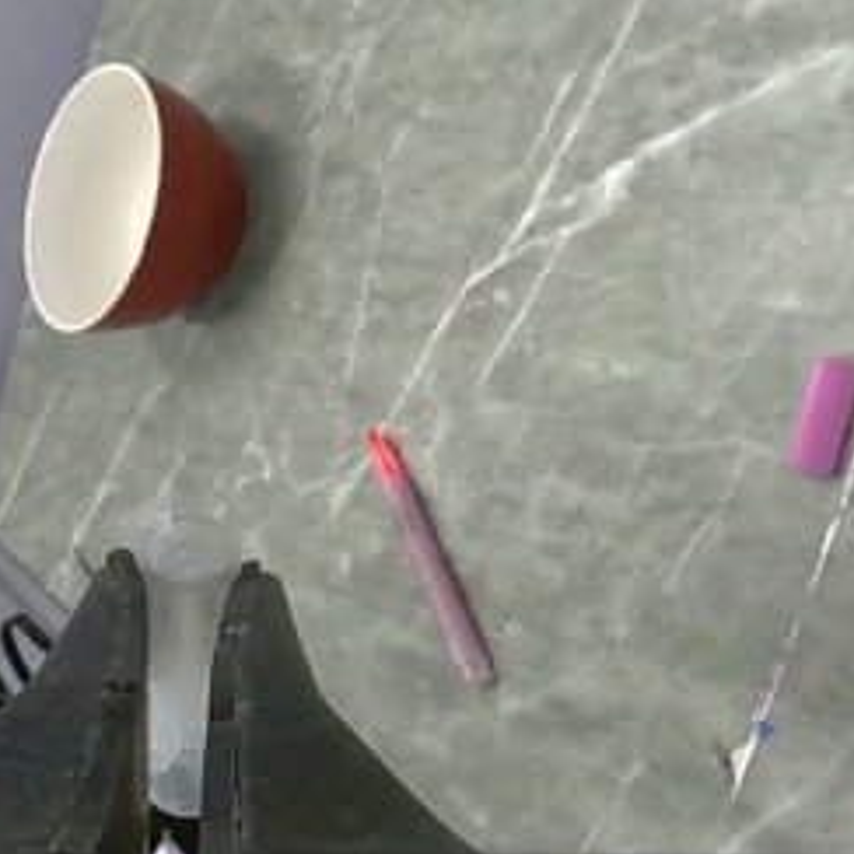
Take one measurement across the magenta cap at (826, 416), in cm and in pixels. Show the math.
Actual size ≈ 3.2 cm
Opposite edges: (808, 477), (844, 359)
Size in the image = sqrt((844 - 808)^2 + (477 - 359)^2) = 123 px
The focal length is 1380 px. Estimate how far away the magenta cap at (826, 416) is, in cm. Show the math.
Depth = focal length * actual size / size in the image = 1380 * 3.2 / 123 = 35.9 cm
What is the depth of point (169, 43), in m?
0.678
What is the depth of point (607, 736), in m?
0.413
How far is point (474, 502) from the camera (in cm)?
47.1
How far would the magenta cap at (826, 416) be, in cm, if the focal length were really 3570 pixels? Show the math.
Depth = focal length * actual size / size in the image = 3570 * 3.2 / 123 = 92.9 cm
